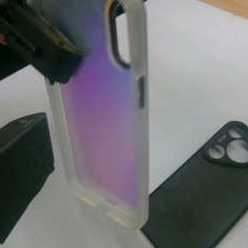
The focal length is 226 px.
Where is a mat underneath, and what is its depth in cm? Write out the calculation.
Position in the image: (207, 190)
Edge pixels: (183, 164), (238, 219)
Size in the image = sqrt((238 - 183)**2 + (219 - 164)**2) = 78 px
Actual size ~ 7.4 cm
Depth = focal length * actual size / size in the image = 226 * 7.4 / 78 = 21.4 cm
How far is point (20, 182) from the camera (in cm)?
6.7
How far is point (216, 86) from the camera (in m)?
0.32
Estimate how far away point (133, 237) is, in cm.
22.3
